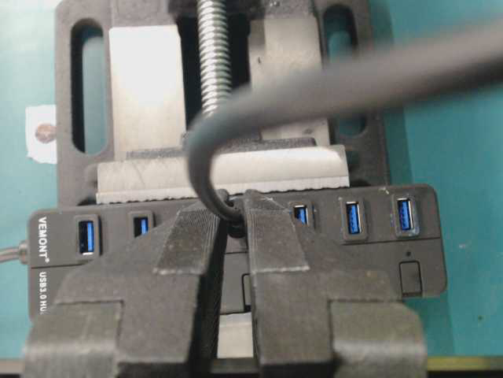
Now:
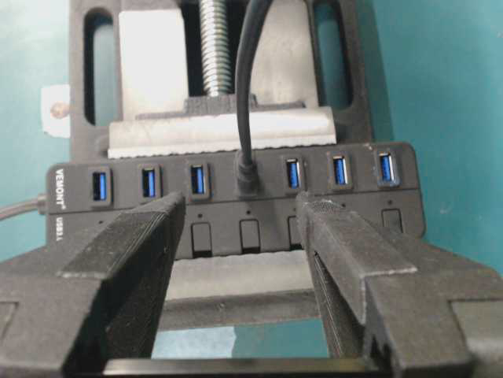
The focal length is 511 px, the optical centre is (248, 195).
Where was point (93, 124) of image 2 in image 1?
[83, 150]
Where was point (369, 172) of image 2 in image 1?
[386, 219]
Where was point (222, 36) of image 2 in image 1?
[222, 60]
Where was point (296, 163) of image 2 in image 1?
[305, 209]
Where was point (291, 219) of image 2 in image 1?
hidden
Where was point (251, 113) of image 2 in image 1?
[255, 150]
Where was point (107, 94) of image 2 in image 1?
[97, 116]
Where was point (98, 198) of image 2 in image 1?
[85, 250]
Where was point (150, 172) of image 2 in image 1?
[143, 219]
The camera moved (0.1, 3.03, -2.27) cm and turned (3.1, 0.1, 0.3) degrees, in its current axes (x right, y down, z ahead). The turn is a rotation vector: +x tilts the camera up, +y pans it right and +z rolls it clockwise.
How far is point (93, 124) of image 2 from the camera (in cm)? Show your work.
Same point in image 1: (83, 150)
Lens distortion: small
Corrected for the turn = (83, 150) rotated by (-3.1, -0.1, -0.3) degrees = (82, 179)
Shift in y = 179 - 124 = 55 px
Pixels from centre = 179 - 195 = -16 px
Depth = (focal length × move down - pixels from centre × move ahead) / shift = (511 × 3.03 - (-16) × (-2.27)) / 55 = (1548.33 - 36.32) / 55 = 1512.01 / 55 = 27.5 cm
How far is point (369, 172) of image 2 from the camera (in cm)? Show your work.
Same point in image 1: (386, 219)
Lens distortion: small
Corrected for the turn = (386, 219) rotated by (-3.1, -0.1, -0.3) degrees = (386, 246)
Shift in y = 246 - 172 = 74 px
Pixels from centre = 246 - 195 = 51 px
Depth = (focal length × move down - pixels from centre × move ahead) / shift = (511 × 3.03 - 51 × (-2.27)) / 74 = (1548.33 - (-115.77)) / 74 = 1664.1 / 74 = 22.5 cm
